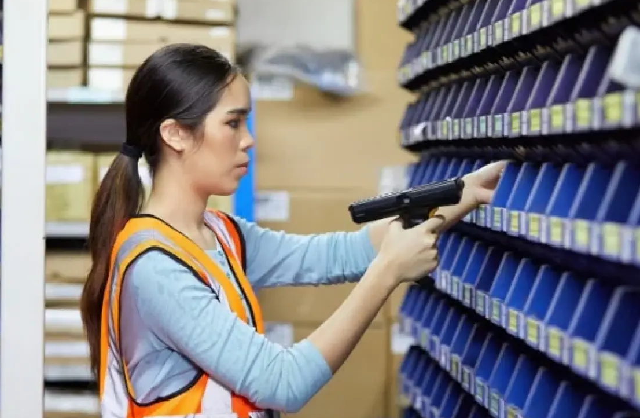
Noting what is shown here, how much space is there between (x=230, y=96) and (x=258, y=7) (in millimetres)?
3320

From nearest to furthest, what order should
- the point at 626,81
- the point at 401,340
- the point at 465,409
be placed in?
1. the point at 626,81
2. the point at 465,409
3. the point at 401,340

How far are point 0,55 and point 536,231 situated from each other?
2.28m

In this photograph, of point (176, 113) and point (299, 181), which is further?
point (299, 181)

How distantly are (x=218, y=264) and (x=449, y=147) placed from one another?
1.17 metres

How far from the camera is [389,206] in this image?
2706 millimetres

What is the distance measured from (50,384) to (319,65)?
6.09 ft

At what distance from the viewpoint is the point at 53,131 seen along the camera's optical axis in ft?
18.6

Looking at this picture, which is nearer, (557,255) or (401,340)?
(557,255)

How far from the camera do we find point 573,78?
2.48 meters

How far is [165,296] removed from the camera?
8.27 ft

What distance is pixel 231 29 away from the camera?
17.0ft

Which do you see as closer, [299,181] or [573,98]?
[573,98]

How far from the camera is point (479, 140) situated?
10.5 ft

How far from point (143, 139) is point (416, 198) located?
0.64 metres

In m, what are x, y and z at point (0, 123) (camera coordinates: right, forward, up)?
(-1.06, 4.08, 0.28)

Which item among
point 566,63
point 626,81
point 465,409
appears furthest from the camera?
point 465,409

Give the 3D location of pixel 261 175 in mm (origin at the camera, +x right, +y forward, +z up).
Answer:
(-268, 5634, 153)

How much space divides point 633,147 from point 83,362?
133 inches

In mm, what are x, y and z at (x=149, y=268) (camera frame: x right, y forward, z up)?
(-356, 2552, -125)

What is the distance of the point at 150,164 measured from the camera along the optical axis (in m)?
2.83

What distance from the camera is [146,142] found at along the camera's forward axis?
110 inches

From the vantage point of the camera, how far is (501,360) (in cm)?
290
